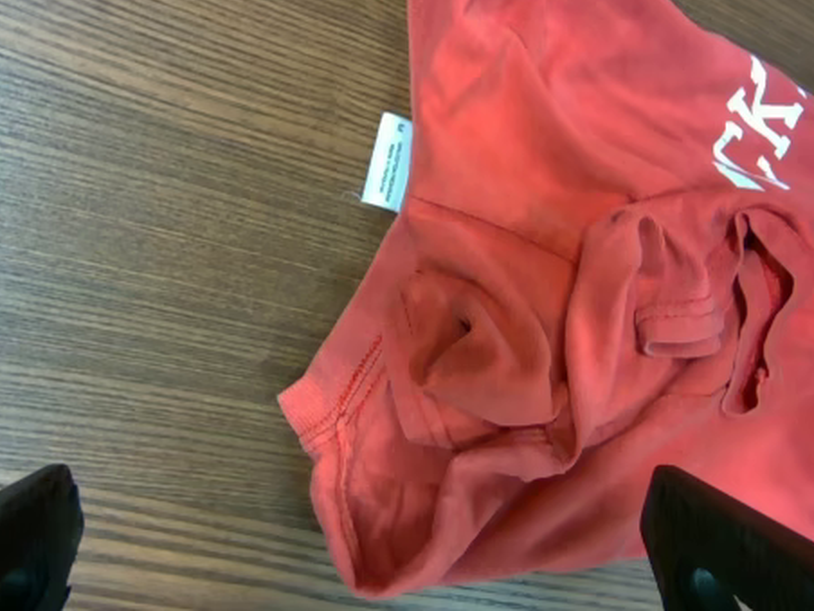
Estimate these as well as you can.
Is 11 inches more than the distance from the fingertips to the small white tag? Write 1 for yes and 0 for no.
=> 1
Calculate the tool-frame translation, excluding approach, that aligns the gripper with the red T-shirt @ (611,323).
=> right: 3.4 inches and down: 1.1 inches
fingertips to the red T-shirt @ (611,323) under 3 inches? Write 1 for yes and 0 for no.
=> 0
